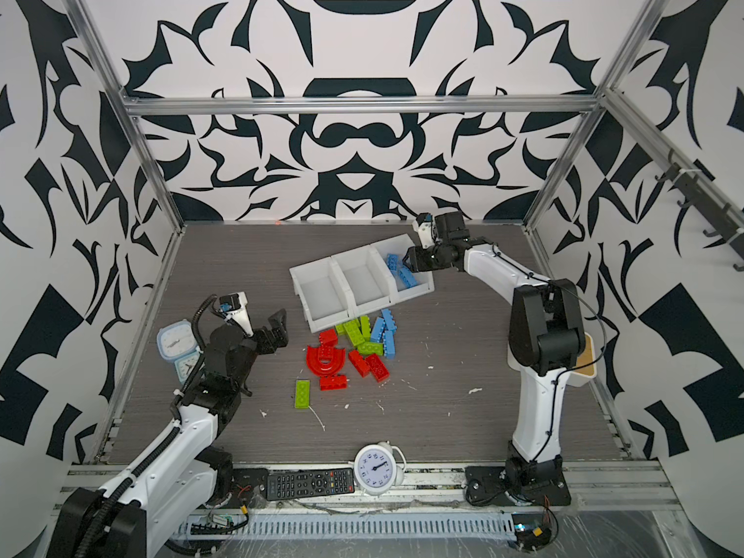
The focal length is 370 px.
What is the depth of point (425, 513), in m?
0.729
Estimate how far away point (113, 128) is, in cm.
96.7
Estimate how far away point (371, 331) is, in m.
0.961
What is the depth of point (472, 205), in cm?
124.7
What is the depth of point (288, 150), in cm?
108.3
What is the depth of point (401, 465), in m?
0.786
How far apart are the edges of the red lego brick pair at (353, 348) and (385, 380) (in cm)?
10.8
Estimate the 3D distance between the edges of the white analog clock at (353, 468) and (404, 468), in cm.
10.7
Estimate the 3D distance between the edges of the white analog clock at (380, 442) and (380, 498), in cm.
10.0
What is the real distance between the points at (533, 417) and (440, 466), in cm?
26.0
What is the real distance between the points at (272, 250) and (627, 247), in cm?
95.5
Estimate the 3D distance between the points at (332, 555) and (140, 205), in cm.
97.2
